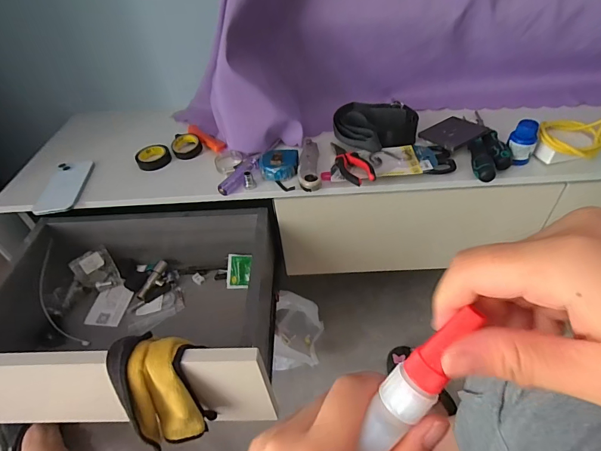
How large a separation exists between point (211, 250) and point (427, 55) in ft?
1.97

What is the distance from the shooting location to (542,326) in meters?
0.14

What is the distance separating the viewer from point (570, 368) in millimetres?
122

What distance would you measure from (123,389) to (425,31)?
746 millimetres

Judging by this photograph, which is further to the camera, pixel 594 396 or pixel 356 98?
pixel 356 98

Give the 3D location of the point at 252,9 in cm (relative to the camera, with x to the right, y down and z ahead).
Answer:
(-7.4, -33.5, 56.3)

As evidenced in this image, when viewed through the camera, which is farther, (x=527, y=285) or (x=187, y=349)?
(x=187, y=349)

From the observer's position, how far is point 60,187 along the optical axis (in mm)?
669

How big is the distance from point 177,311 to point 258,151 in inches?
13.44

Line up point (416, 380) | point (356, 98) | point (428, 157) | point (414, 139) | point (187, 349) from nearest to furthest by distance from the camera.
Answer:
point (416, 380), point (187, 349), point (428, 157), point (414, 139), point (356, 98)

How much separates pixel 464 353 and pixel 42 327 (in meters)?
0.74

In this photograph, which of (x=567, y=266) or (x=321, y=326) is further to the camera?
(x=321, y=326)

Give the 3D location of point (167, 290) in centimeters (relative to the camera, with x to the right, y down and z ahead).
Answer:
(-26.5, 12.9, 72.7)

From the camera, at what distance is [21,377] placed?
0.94 meters

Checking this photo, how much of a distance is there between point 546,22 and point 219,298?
2.619ft

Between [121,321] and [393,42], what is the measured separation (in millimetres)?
739

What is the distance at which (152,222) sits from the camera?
775mm

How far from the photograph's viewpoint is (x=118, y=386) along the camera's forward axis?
0.44 meters

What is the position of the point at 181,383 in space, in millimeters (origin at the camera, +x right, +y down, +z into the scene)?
(-149, 197, 454)

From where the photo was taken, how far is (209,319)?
0.72 meters

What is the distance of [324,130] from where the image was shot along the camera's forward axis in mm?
769

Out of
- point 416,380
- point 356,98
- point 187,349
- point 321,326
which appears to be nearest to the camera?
point 416,380

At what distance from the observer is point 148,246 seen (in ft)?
2.53
